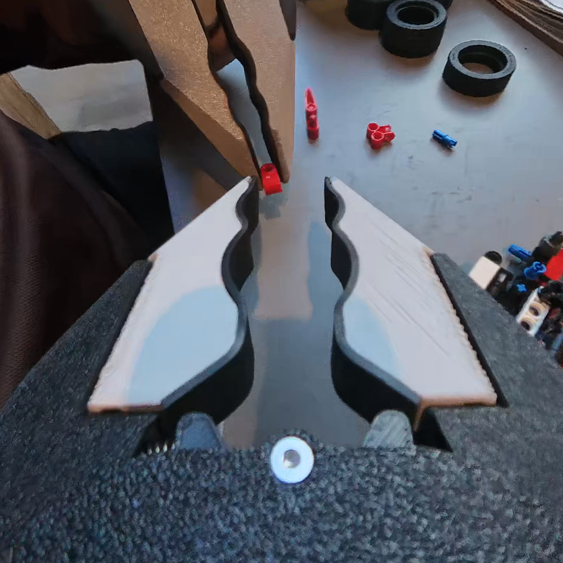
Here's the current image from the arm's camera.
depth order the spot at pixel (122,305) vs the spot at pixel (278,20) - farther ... The spot at pixel (278,20).
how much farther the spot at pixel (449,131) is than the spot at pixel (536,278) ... 6 cm.
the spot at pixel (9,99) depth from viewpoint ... 75 cm.
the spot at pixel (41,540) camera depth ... 5 cm.
